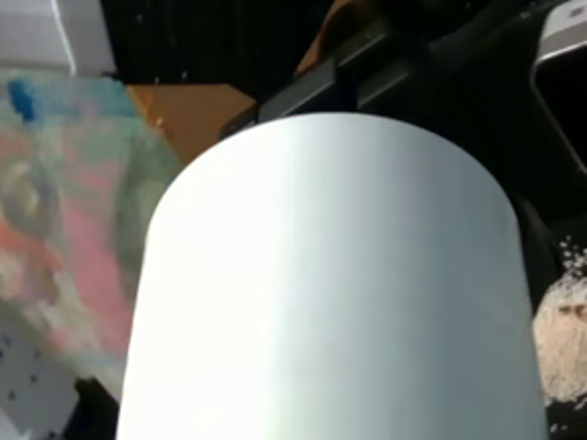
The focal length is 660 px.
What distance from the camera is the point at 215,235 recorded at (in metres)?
0.10

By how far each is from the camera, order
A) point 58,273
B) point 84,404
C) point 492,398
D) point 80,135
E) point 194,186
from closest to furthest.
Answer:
point 492,398, point 194,186, point 84,404, point 80,135, point 58,273

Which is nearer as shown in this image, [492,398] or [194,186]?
[492,398]

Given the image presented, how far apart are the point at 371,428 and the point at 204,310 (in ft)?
0.10

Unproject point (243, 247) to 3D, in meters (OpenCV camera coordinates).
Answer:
(-0.007, 0.004, 0.095)

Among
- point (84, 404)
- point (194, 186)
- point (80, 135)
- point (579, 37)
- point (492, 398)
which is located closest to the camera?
point (492, 398)

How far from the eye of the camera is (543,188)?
0.602ft

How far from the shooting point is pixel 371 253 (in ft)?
0.30

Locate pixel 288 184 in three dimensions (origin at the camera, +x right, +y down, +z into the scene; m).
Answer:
(-0.001, -0.005, 0.099)

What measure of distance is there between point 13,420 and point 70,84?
63.4 centimetres

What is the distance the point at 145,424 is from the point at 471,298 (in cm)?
4.8

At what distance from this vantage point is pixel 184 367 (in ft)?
0.29

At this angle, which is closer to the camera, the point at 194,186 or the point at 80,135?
the point at 194,186

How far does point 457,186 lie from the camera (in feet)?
0.34

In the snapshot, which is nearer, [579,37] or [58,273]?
[579,37]

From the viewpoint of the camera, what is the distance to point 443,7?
21.9 centimetres

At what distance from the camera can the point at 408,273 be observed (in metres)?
0.09

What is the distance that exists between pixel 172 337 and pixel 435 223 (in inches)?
1.62

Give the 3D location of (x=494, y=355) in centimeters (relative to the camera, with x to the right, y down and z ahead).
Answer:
(2.8, 1.9, 9.0)

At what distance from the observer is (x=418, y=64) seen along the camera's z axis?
16.5 cm

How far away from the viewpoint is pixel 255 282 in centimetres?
9.0

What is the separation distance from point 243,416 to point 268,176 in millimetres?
38

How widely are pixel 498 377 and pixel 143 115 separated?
90.8cm
